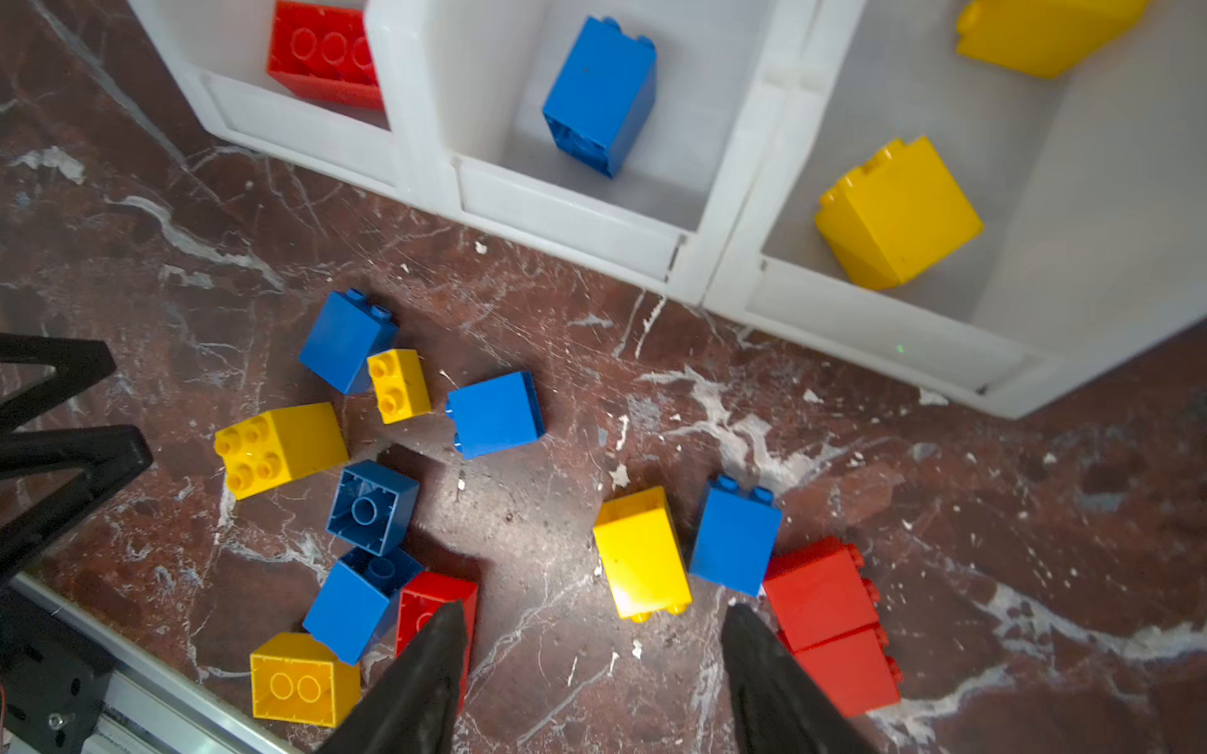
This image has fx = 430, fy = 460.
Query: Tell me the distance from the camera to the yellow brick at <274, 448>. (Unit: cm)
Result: ~19.4 cm
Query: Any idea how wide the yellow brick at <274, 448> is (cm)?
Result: ~3.1 cm
